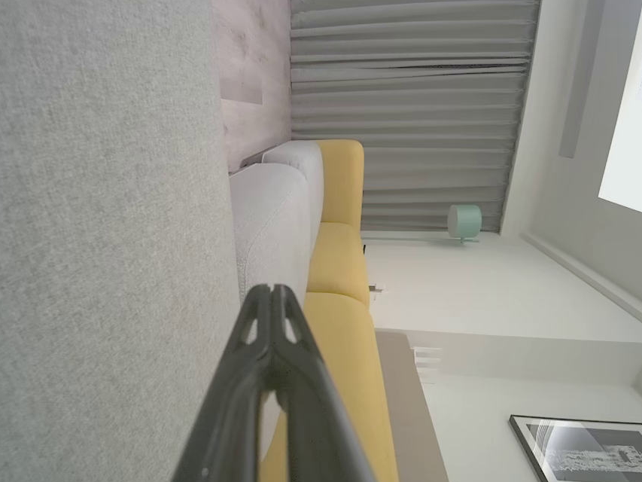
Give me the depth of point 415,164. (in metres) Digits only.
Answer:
3.618
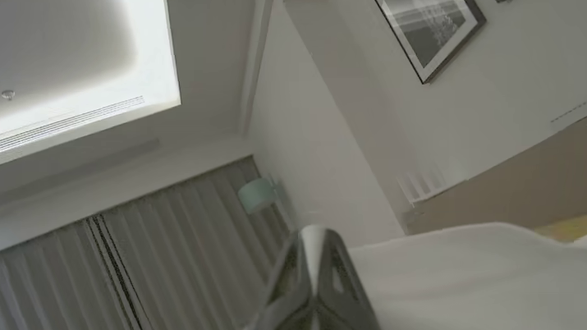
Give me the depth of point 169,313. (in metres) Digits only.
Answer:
3.219
